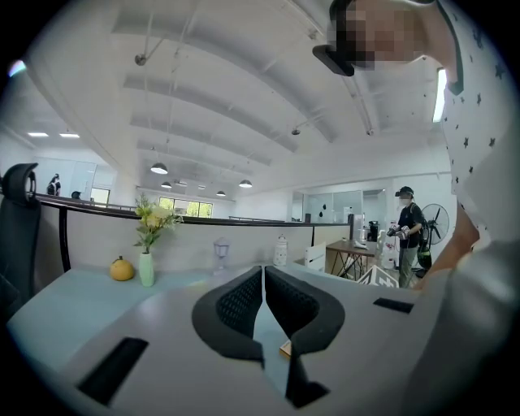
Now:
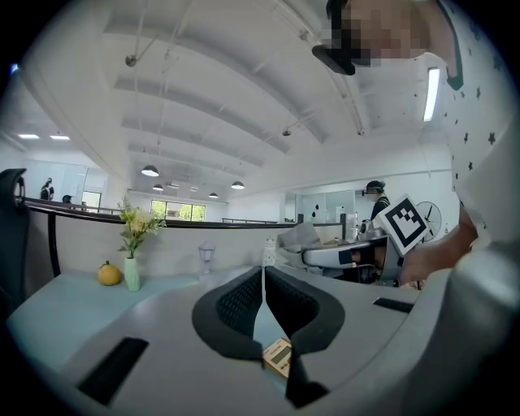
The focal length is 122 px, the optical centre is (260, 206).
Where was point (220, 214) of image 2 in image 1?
[227, 212]
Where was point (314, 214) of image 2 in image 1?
[321, 214]
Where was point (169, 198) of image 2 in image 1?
[177, 196]
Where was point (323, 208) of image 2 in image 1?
[331, 208]
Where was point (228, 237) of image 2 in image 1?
[242, 234]
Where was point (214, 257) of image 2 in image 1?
[229, 254]
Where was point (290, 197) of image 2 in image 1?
[297, 197]
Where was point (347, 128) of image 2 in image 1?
[356, 128]
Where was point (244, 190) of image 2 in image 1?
[252, 189]
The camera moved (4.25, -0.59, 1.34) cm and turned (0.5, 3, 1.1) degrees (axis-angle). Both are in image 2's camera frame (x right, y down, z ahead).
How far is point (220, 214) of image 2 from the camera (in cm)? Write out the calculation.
In image 1: (227, 212)
Lens distortion: small
Without the rotation = (227, 212) rotated by (-0.5, -3, -1.1) degrees = (220, 214)
Parallax in x = 220 - 220 = 0 px, too small to triangulate
Depth by eye ~ 525.9 cm
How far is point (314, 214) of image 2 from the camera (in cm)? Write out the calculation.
In image 1: (321, 214)
Lens distortion: small
Without the rotation = (321, 214) rotated by (-0.5, -3, -1.1) degrees = (313, 214)
Parallax in x = 313 - 314 = -1 px, too small to triangulate
Depth by eye ~ 468.5 cm
